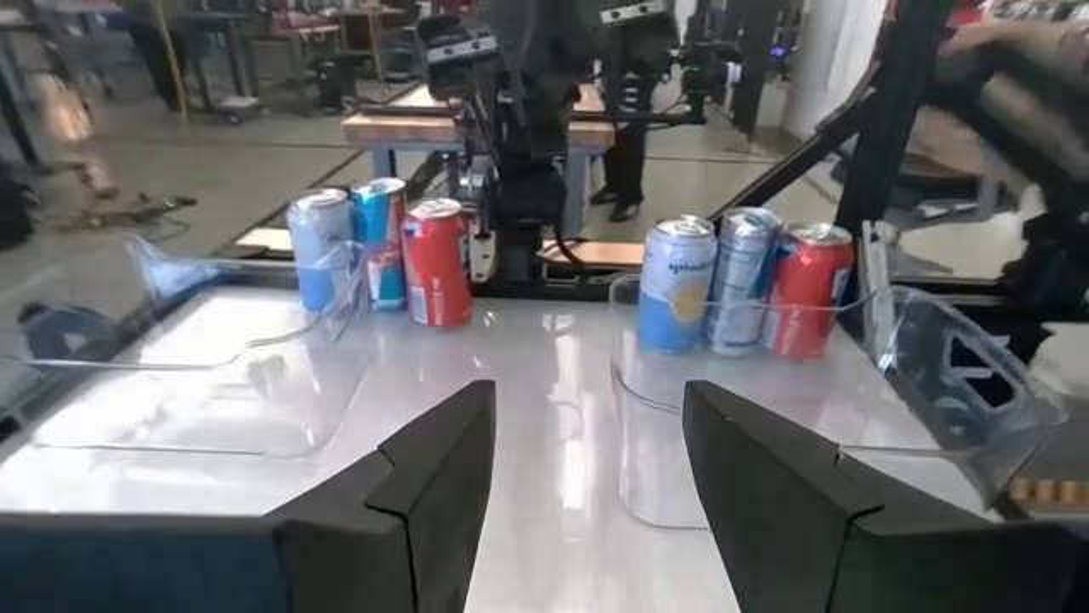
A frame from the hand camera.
the silver can at column 751, row 232 how wide
Roughly is fine. The real-world width of the silver can at column 751, row 232 is close to 5 cm.
The blue-and-white can at column 319, row 211 — how wide is it in reality? Roughly is fine. The width of the blue-and-white can at column 319, row 211 is 6 cm.
How far is the blue-and-white can at column 319, row 211 located from the silver can at column 751, row 232? Roughly is fine. The vector from the blue-and-white can at column 319, row 211 to the silver can at column 751, row 232 has a length of 41 cm.
